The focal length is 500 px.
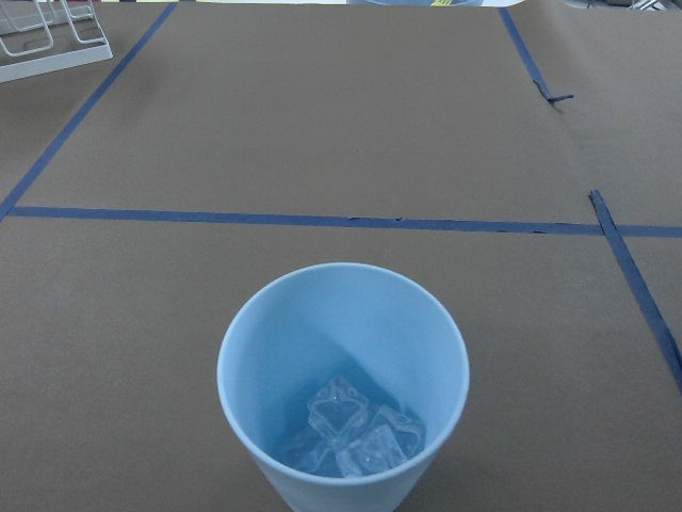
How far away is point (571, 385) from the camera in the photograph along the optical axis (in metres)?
0.24

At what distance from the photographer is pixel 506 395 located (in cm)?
23.7

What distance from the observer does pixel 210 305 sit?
0.28m

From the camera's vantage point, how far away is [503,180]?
0.35 meters

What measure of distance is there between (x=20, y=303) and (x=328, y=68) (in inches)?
13.26

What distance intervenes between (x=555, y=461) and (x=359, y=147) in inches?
10.07

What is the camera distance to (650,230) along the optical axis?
31.7 cm

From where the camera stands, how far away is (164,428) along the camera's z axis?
227 mm

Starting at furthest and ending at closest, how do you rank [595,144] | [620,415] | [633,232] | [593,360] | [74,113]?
[74,113] → [595,144] → [633,232] → [593,360] → [620,415]

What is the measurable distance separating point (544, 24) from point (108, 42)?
1.546 feet

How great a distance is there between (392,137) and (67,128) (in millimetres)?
266

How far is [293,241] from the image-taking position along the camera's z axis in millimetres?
312

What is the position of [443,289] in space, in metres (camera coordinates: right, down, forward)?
(0.058, 0.018, 0.283)

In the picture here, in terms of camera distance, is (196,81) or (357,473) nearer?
(357,473)

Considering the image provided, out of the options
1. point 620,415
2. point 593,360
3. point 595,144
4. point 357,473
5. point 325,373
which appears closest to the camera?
point 357,473

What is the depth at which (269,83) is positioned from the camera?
1.512ft

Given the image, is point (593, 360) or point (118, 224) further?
point (118, 224)

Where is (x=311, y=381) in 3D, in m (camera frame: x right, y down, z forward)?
(-0.012, 0.050, 0.202)

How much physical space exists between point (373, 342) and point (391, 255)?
0.371ft

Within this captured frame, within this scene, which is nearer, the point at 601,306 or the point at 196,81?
the point at 601,306

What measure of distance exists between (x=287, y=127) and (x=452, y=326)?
0.29m

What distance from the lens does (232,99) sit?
1.444ft

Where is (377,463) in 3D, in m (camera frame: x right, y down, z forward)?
(0.013, 0.072, 0.175)
